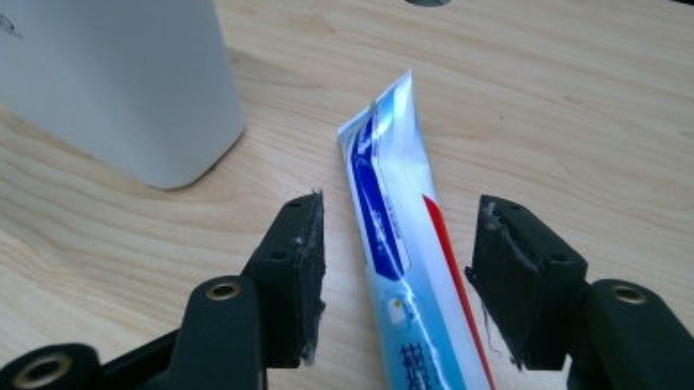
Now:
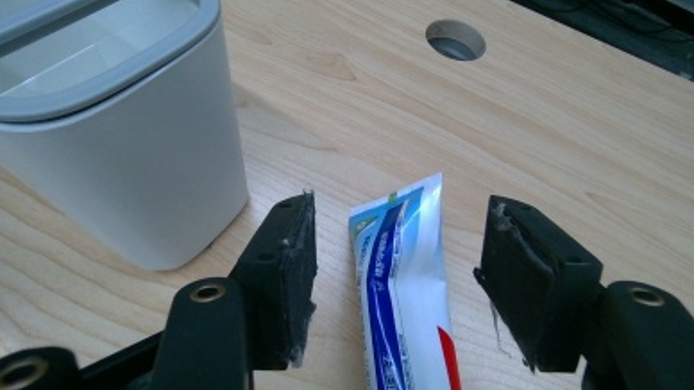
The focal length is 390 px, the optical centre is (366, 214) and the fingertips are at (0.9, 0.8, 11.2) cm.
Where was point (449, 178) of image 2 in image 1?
[429, 97]
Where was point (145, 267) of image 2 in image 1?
[157, 184]
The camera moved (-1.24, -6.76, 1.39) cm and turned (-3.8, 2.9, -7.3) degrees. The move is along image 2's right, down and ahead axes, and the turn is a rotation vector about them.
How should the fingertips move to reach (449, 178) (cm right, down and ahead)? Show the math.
Match in image 1: (429, 97)
Lens distortion: small
Corrected for the turn = (429, 97) rotated by (3.8, -2.9, 7.3) degrees = (426, 77)
Parallax in y = 77 − 178 = -101 px
Pixels from centre = 77 − 214 = -137 px
Depth = (focal length × move down − pixels from centre × move ahead) ÷ parallax = (390 × (-6.76) − (-137) × 1.39) ÷ (-101) = (-2636.4 − (-190.43)) ÷ (-101) = -2445.97 ÷ (-101) = 24.2 cm
Right of the camera = (x − centre x) × depth ÷ focal length = (449 − 366) × 24.2 ÷ 390 = 5.2 cm
Down from the camera = (y − centre y) × depth ÷ focal length = (178 − 214) × 24.2 ÷ 390 = -2.2 cm
From the fingertips = (right, down, depth) − fingertips = (5.2, -2.2, 24.2) − (0.9, 0.8, 11.2) = (4.3, -3.0, 13.0) cm
Would closing now pinch that exact spot? no
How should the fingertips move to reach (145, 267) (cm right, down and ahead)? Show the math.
Match in image 1: (157, 184)
Lens distortion: small
Corrected for the turn = (157, 184) rotated by (3.8, -2.9, 7.3) degrees = (136, 128)
Parallax in y = 128 − 267 = -139 px
Pixels from centre = 128 − 214 = -86 px
Depth = (focal length × move down − pixels from centre × move ahead) ÷ parallax = (390 × (-6.76) − (-86) × 1.39) ÷ (-139) = (-2636.4 − (-119.54)) ÷ (-139) = -2516.86 ÷ (-139) = 18.1 cm
Right of the camera = (x − centre x) × depth ÷ focal length = (145 − 366) × 18.1 ÷ 390 = -10.3 cm
Down from the camera = (y − centre y) × depth ÷ focal length = (267 − 214) × 18.1 ÷ 390 = 2.5 cm
From the fingertips = (right, down, depth) − fingertips = (-10.3, 2.5, 18.1) − (0.9, 0.8, 11.2) = (-11.2, 1.7, 6.9) cm
Would closing now pinch that exact spot? no
